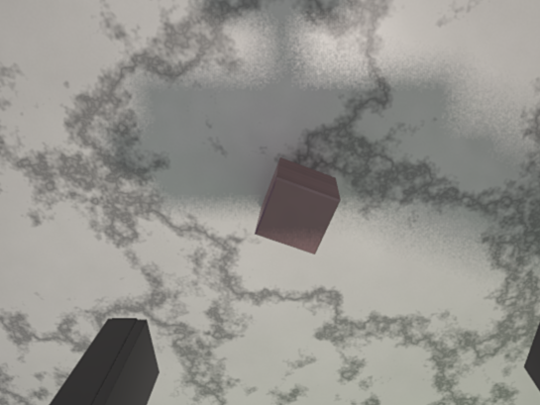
Prompt: I need the actual distance from the spot at pixel (143, 280) to the spot at pixel (158, 402), not the on-screen one. A rough figure will do.
Response: About 0.09 meters

Prompt: If I'm looking through this camera, how far away is the cube near (297, 206)? A rough figure will do.
Response: About 0.15 meters

Prompt: Say the depth of the spot at pixel (388, 64). A rough figure will do.
Response: About 0.15 meters

Prompt: Is the spot at pixel (143, 280) nearer the camera than the spot at pixel (158, 402), or is it the reverse?
Response: The spot at pixel (143, 280)

Prompt: How far is the cube near (297, 206) away from the spot at pixel (99, 1)? A rough figure will do.
Response: About 0.11 meters

